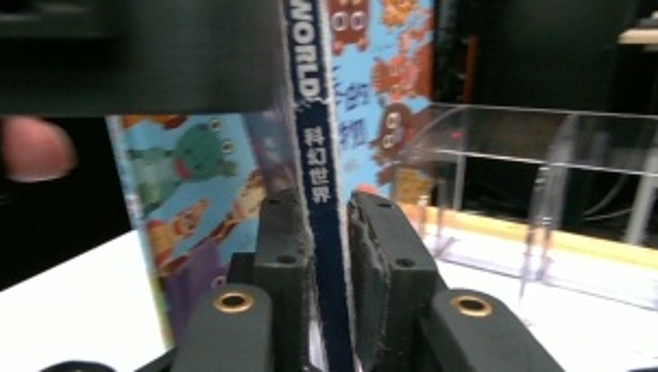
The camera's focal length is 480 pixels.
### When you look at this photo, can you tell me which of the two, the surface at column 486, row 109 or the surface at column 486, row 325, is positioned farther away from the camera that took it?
surface at column 486, row 109

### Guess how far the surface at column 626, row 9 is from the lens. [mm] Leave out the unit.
1511

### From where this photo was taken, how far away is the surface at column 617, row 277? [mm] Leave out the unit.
376

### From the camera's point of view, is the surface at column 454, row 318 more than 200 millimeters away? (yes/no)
No.

